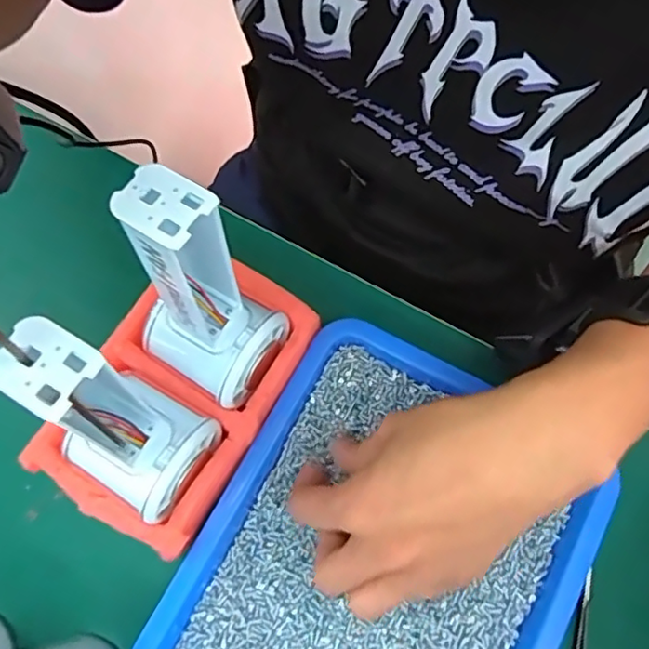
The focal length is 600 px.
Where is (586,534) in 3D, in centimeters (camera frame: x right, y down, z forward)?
(13.0, 10.4, 29.8)

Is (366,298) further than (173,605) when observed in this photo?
Yes

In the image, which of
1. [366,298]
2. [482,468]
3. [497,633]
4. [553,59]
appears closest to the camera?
[482,468]

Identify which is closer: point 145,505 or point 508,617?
point 145,505

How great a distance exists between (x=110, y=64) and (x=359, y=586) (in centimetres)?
61.7

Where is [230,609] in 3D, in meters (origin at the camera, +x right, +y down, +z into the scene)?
(-0.048, 0.145, 0.304)

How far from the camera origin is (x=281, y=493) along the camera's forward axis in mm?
320

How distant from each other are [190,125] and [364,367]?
563 millimetres

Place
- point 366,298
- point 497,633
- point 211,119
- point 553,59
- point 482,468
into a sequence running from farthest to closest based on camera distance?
1. point 211,119
2. point 366,298
3. point 497,633
4. point 553,59
5. point 482,468

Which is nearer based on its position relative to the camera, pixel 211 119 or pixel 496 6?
pixel 496 6

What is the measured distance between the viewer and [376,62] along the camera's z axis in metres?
0.31

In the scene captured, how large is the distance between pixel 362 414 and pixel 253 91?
1.126 feet

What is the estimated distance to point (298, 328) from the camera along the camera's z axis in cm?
31.5

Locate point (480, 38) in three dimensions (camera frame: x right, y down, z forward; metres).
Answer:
(0.072, -0.133, 0.278)

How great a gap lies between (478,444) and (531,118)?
16.8 cm

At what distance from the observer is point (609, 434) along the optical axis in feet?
0.79

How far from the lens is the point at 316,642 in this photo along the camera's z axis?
300mm

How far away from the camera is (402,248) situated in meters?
0.42

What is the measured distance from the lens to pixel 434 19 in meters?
0.28

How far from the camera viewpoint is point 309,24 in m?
0.30

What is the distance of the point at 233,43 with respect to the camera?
30.73 inches

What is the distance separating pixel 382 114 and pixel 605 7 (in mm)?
141

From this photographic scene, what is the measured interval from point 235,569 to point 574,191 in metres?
0.27
